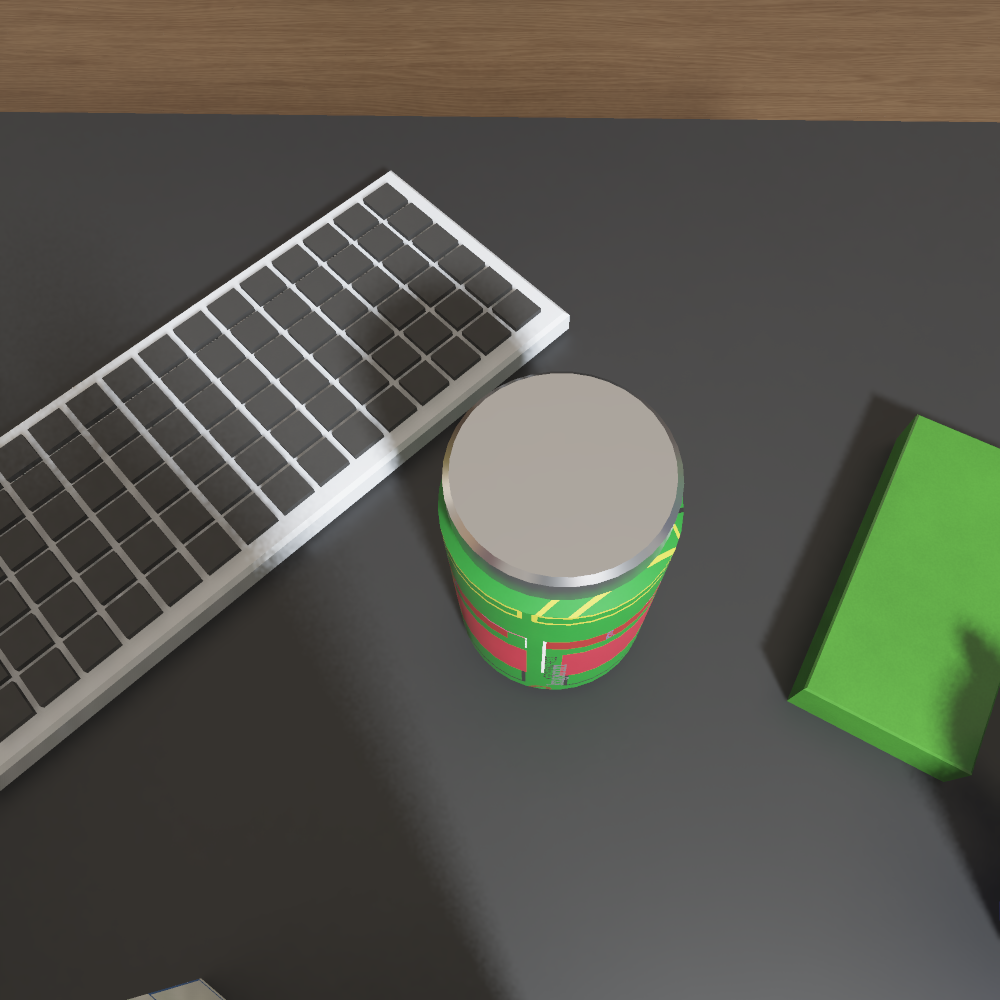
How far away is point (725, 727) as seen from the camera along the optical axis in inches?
12.33

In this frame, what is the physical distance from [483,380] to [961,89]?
1788 millimetres

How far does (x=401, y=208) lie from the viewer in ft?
1.348

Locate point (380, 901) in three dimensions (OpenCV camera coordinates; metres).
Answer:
(-0.042, 0.143, 0.291)

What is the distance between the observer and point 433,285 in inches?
15.20

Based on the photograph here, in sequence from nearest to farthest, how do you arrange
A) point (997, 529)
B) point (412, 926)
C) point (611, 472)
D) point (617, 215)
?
point (611, 472) < point (412, 926) < point (997, 529) < point (617, 215)

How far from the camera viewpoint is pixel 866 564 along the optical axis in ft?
1.034

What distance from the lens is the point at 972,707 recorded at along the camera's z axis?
29.2 cm

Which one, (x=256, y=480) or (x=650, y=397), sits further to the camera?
(x=650, y=397)

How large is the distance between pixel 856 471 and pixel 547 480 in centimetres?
19.3

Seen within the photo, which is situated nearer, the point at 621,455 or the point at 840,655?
the point at 621,455

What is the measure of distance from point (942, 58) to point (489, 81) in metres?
0.944

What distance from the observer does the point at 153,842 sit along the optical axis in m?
0.302

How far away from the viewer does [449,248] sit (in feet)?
1.300

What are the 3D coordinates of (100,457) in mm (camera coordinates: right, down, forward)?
(-172, -18, 352)

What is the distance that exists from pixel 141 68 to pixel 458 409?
1825 mm

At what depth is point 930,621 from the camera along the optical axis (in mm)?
305

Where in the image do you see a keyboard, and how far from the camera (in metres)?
(237, 444), 0.353 metres
